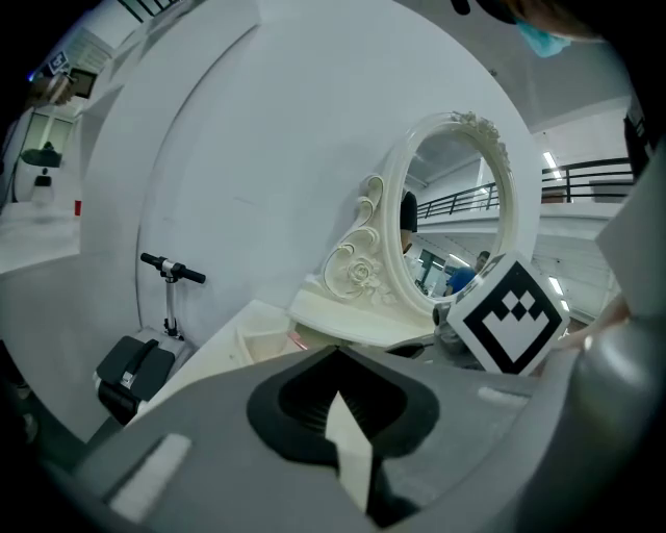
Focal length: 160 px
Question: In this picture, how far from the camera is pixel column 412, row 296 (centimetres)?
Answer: The range from the camera to pixel column 412, row 296 is 39.2 centimetres.

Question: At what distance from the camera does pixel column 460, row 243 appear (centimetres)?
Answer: The range from the camera to pixel column 460, row 243 is 380.8 centimetres.

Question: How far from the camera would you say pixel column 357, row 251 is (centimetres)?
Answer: In this image, the depth of pixel column 357, row 251 is roughly 37.4 centimetres.

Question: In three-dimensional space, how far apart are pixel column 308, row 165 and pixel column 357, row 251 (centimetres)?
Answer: In the real scene, pixel column 308, row 165 and pixel column 357, row 251 are separated by 26.4 centimetres, point to point.

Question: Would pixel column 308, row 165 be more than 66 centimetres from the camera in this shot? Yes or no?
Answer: no

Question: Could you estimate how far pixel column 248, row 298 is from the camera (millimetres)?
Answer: The depth of pixel column 248, row 298 is 420 millimetres.

